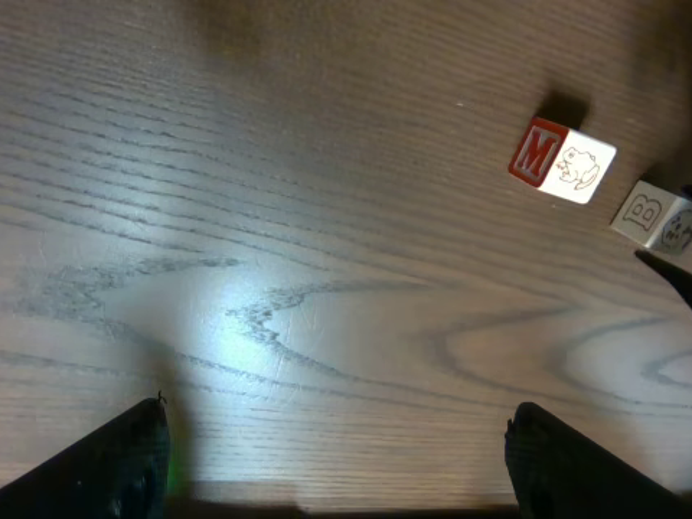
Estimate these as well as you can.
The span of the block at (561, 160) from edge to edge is 41 millimeters.
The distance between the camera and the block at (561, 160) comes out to 213 millimeters.
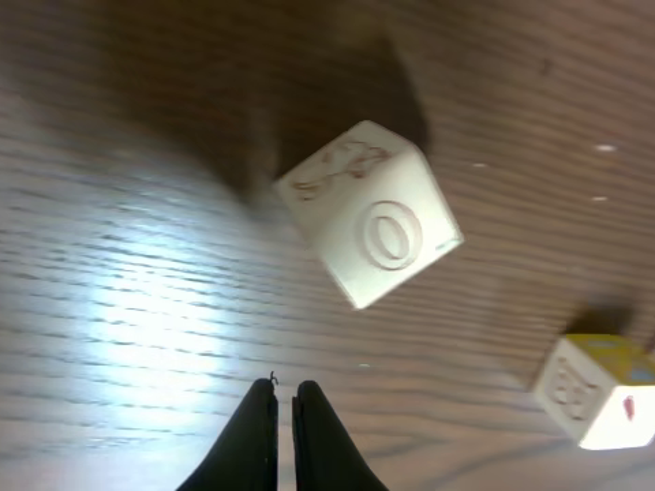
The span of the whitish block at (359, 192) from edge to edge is 29 millimeters.
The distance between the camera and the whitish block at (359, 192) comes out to 93 millimeters.
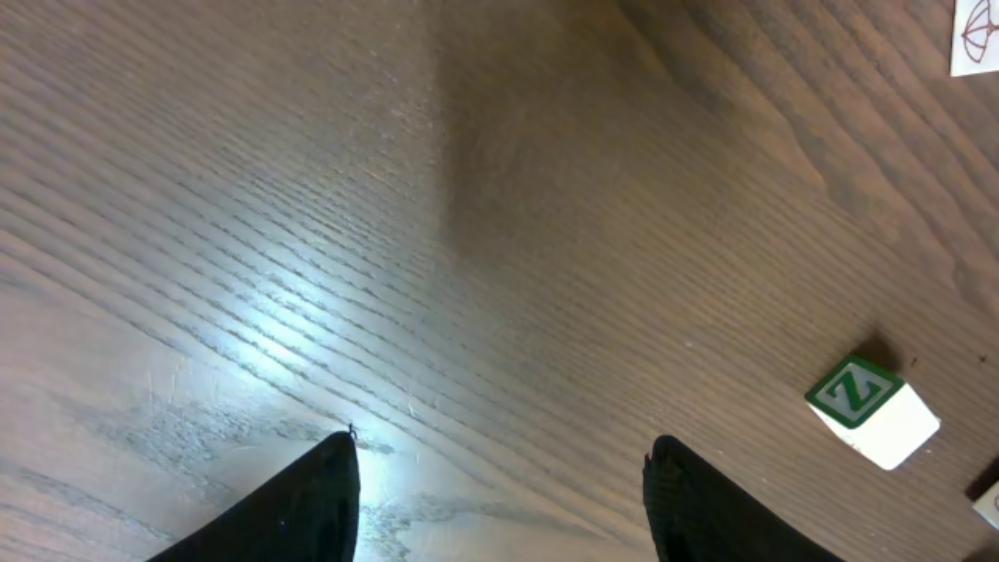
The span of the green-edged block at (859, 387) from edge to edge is 30 millimeters.
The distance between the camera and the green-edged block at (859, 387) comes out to 217 millimeters.
